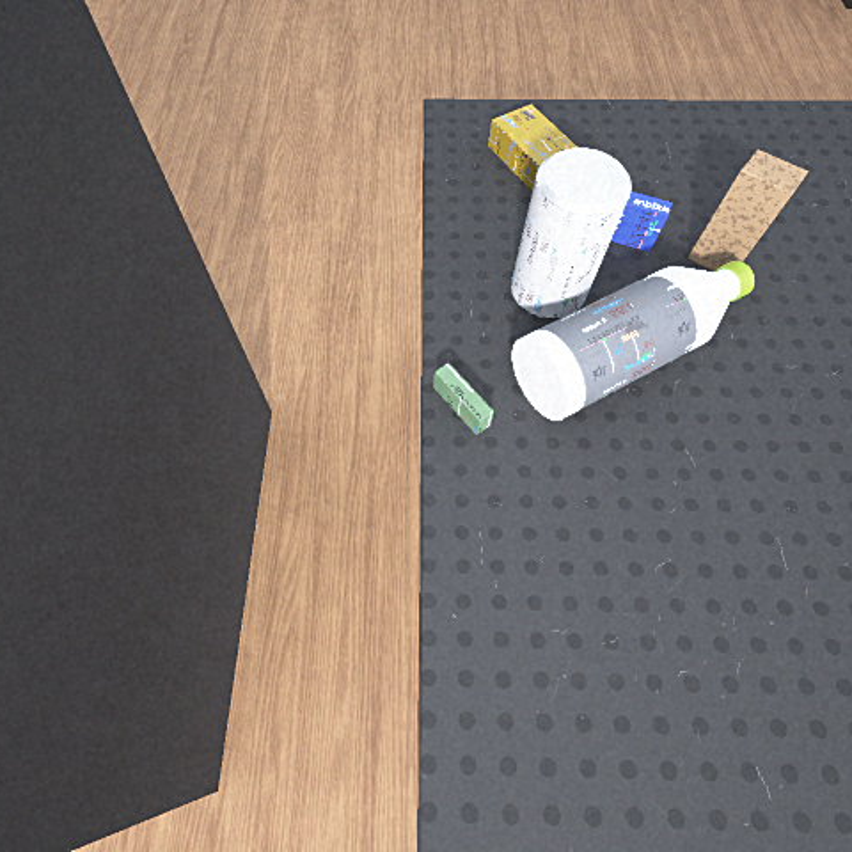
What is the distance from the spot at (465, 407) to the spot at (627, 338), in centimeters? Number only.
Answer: 12
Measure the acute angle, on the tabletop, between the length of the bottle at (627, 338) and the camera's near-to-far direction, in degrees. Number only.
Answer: 57
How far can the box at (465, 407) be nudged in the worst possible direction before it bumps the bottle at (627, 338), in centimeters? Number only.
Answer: 4
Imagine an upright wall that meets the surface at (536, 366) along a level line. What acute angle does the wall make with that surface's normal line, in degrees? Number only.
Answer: 90
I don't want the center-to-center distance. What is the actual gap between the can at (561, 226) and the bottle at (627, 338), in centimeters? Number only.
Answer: 2
